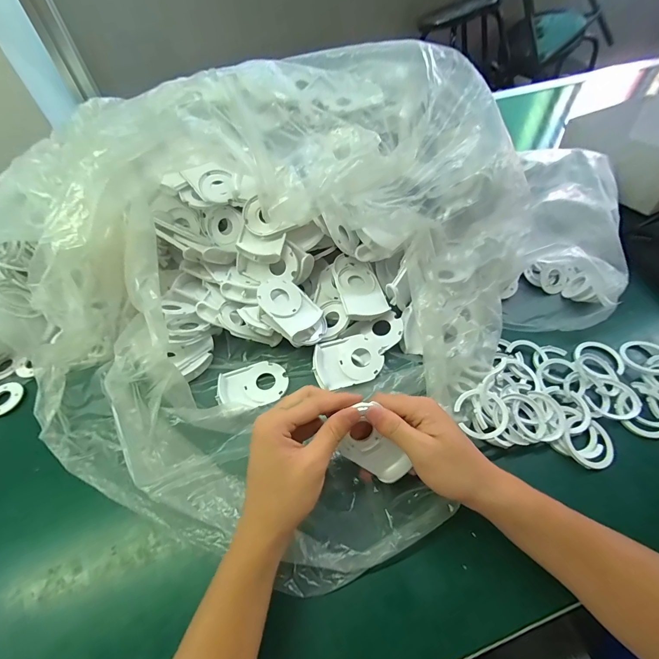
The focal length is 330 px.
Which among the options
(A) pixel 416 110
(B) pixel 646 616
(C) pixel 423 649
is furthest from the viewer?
(A) pixel 416 110

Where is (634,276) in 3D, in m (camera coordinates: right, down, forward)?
(0.427, -0.074, 0.470)

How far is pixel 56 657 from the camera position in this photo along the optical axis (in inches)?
10.64

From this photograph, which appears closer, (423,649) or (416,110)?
(423,649)

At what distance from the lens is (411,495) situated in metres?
0.318

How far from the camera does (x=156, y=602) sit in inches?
11.27

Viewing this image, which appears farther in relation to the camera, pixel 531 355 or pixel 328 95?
pixel 328 95

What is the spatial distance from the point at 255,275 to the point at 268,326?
0.089 meters

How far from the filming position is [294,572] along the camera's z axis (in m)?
0.293

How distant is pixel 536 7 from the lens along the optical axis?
151.1cm

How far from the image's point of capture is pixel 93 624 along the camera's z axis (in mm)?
281

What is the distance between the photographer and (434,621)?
0.275m

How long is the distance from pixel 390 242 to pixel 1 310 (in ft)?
1.605

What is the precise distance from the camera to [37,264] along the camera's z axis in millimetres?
345

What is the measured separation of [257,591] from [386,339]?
0.272 meters

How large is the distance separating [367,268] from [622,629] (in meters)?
0.401

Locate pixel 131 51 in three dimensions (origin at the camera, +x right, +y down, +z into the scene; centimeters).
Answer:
(-94.8, -133.2, 159.5)

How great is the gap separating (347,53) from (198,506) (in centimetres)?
60.0

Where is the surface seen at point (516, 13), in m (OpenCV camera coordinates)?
(0.753, -1.275, 1.346)

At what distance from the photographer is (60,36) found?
582 millimetres

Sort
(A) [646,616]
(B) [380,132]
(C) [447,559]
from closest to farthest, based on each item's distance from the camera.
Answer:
(A) [646,616], (C) [447,559], (B) [380,132]

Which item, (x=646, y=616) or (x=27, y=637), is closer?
(x=646, y=616)

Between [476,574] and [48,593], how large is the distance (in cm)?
37.4
